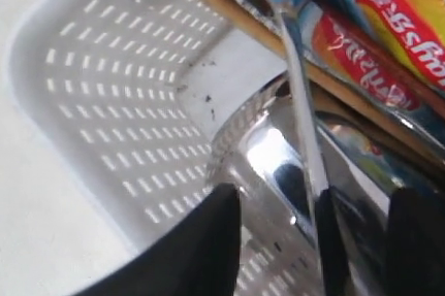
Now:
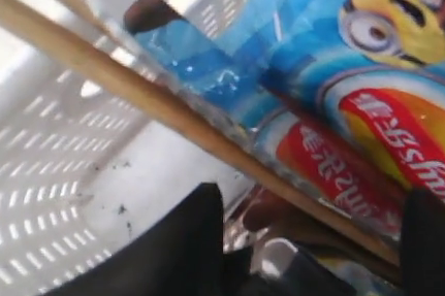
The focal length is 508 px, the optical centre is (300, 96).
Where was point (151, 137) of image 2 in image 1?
[233, 43]
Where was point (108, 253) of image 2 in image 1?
[197, 132]
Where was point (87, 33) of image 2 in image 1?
out of view
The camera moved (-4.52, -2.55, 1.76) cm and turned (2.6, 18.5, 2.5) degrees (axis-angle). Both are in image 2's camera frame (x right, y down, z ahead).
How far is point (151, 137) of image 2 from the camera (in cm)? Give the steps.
In image 1: (233, 43)
Lens distortion: small
With the camera's turn undone = (233, 43) rotated by (-2.6, -18.5, -2.5) degrees = (51, 69)
Shift in x = 51 - 151 = -100 px
Pixels from centre = 51 - 300 = -249 px
Depth = (focal length * move right - pixels from centre * move ahead) / shift = (508 * (-4.52) - (-249) * 1.76) / (-100) = (-2296.16 - (-438.24)) / (-100) = -1857.92 / (-100) = 18.6 cm
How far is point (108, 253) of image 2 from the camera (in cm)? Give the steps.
In image 1: (197, 132)
Lens distortion: small
With the camera's turn undone = (197, 132) rotated by (-2.6, -18.5, -2.5) degrees = (9, 171)
Shift in x = 9 - 108 = -99 px
Pixels from centre = 9 - 300 = -291 px
Depth = (focal length * move right - pixels from centre * move ahead) / shift = (508 * (-4.52) - (-291) * 1.76) / (-99) = (-2296.16 - (-512.16)) / (-99) = -1784 / (-99) = 18.0 cm
